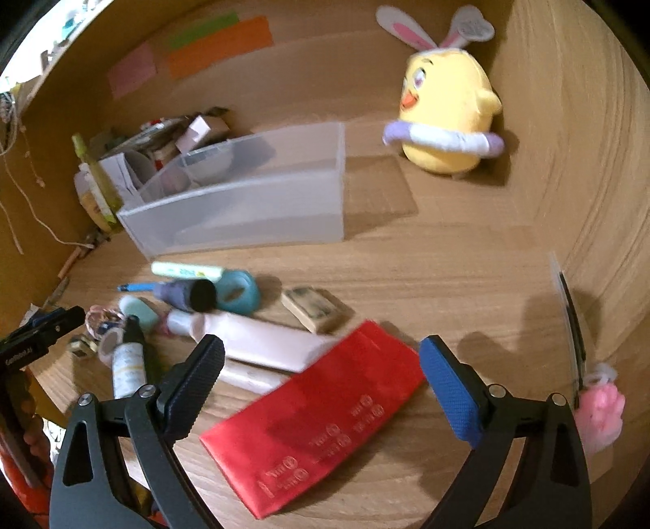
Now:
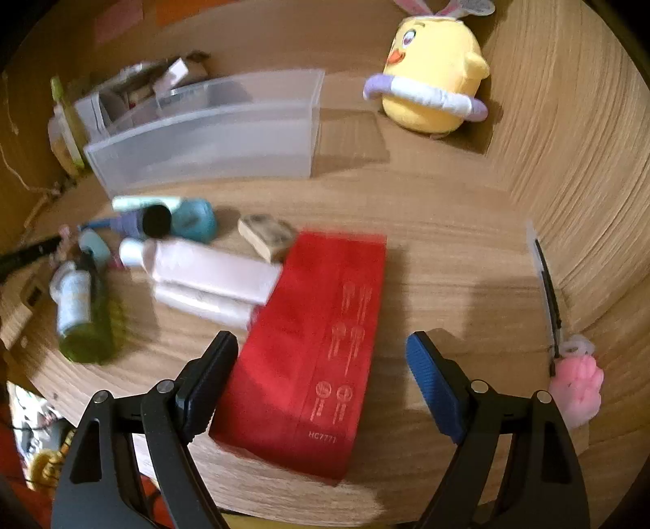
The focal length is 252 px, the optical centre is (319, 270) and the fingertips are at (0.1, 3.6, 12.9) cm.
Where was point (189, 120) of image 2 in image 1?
[220, 190]
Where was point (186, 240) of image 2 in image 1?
[233, 314]
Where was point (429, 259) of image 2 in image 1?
[460, 315]
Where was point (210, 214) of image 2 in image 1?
[253, 286]
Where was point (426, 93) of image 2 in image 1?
[444, 138]
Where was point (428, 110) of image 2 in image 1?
[448, 154]
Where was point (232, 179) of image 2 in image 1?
[268, 244]
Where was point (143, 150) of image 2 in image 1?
[176, 214]
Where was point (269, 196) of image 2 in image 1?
[307, 263]
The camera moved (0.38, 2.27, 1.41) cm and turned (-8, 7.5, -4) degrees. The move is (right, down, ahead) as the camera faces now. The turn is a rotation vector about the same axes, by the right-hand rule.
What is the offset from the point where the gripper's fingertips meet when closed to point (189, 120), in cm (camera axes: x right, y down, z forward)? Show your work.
Same point in image 1: (220, 190)
Lens distortion: too large to triangulate
Depth: about 15.9 cm
Right of the camera: about -10.7 cm
Down from the camera: about -12.3 cm
Offset = (right, down, depth) - fingertips = (-10.7, -12.3, 15.9) - (0.1, 3.6, 12.9) = (-10.8, -15.9, 3.0) cm
Is that point where the fingertips would close? no
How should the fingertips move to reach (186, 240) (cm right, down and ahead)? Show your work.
Same point in image 1: (233, 314)
Lens distortion: too large to triangulate
Depth: about 15.7 cm
Right of the camera: about -9.3 cm
Down from the camera: about -2.1 cm
Offset = (right, down, depth) - fingertips = (-9.3, -2.1, 15.7) - (0.1, 3.6, 12.9) = (-9.4, -5.7, 2.8) cm
Is that point where the fingertips would close? no
